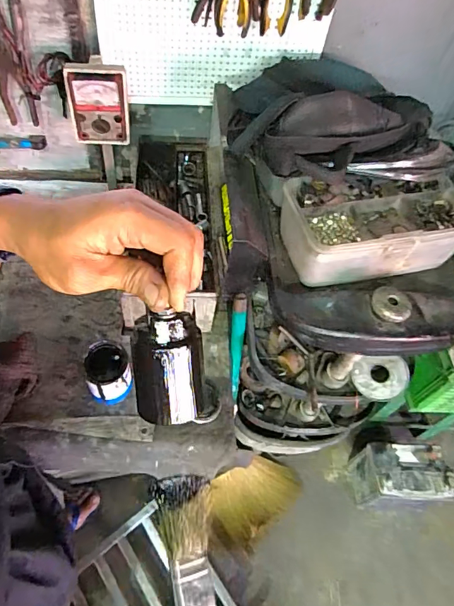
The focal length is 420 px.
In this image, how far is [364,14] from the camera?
34.24 inches

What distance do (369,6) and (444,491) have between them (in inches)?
47.19

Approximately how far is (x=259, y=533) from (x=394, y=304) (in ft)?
2.97

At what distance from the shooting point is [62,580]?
0.48 m

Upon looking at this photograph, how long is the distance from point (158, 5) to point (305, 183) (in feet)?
1.64

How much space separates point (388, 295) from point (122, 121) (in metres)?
0.64

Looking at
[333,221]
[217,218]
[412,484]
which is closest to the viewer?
[333,221]

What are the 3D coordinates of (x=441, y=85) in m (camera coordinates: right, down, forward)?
(0.542, -0.560, 1.035)

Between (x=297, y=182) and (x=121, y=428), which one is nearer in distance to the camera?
(x=297, y=182)

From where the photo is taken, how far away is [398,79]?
1.03 metres

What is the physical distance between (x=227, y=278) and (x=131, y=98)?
1.766 feet

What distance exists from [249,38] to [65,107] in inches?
18.75

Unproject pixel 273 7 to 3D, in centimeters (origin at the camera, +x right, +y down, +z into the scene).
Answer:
(10.0, -63.0, 80.8)

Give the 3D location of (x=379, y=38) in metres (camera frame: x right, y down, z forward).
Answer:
(0.362, -0.631, 0.934)

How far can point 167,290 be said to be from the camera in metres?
0.27

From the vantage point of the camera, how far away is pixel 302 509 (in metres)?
1.37

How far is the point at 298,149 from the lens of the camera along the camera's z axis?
638mm

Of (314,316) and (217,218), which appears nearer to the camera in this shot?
(314,316)

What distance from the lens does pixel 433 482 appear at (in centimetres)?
122.4

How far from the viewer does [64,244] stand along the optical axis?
0.26 metres

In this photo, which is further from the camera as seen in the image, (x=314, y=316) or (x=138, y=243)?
(x=314, y=316)

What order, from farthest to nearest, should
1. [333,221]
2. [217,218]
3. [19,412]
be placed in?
[217,218] > [19,412] > [333,221]

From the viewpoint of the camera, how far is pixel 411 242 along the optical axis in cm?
64.5
